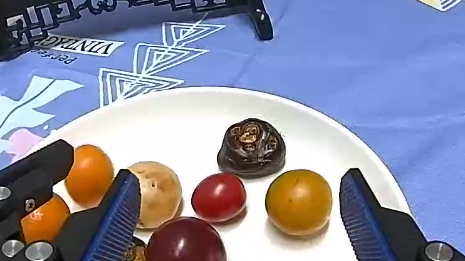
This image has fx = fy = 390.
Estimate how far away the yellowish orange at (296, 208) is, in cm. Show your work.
Actual size ≈ 3.7 cm
Endpoints: (289, 236), (308, 169)
Size in the image = √((308 - 289)² + (236 - 169)²) = 70 px
Distance from the camera = focal length × actual size / size in the image = 390 × 3.7 / 70 = 20.6 cm
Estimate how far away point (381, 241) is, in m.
0.08
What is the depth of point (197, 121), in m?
0.28
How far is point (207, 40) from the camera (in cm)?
43.6
